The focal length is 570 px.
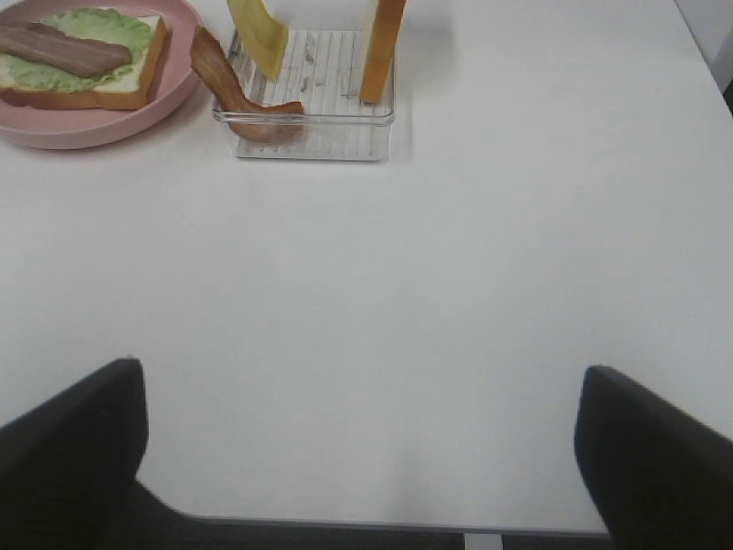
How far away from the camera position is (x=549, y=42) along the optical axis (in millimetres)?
528

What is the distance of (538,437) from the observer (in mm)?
325

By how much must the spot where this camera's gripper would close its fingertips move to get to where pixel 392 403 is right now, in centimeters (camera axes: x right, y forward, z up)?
(1.5, 21.6, -5.6)

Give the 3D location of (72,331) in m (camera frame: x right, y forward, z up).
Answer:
(-0.186, 0.366, -0.049)

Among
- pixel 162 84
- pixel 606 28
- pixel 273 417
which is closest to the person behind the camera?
pixel 273 417

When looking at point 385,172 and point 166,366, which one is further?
point 385,172

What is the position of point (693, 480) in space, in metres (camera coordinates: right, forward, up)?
(0.048, 0.085, -0.033)

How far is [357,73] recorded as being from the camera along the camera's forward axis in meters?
0.506

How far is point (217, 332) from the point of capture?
0.364 m

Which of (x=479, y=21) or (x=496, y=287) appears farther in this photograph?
(x=479, y=21)

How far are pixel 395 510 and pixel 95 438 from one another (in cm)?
23.9

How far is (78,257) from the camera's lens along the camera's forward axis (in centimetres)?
39.8

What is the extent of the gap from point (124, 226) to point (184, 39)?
202 millimetres

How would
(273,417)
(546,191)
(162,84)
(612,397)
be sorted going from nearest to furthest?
(612,397)
(273,417)
(546,191)
(162,84)

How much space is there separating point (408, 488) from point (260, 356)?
117 mm

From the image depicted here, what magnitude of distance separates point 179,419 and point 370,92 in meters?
0.288

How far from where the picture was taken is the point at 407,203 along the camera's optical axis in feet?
1.388

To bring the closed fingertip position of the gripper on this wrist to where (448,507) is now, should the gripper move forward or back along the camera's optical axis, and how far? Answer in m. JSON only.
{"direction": "forward", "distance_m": 0.184}

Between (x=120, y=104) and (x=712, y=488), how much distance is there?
48.3 cm

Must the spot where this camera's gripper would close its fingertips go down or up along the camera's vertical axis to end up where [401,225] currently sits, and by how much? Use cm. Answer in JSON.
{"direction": "up", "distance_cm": 5.3}

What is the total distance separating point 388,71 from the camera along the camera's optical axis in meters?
0.455

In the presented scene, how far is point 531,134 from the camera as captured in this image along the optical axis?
46.1cm

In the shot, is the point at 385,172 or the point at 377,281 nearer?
the point at 377,281

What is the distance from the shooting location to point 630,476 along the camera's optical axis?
4.01 inches

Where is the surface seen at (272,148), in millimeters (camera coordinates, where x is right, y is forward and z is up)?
(-73, 439, 82)

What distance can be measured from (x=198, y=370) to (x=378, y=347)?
0.110 meters

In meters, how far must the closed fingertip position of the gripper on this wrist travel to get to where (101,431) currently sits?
0.050
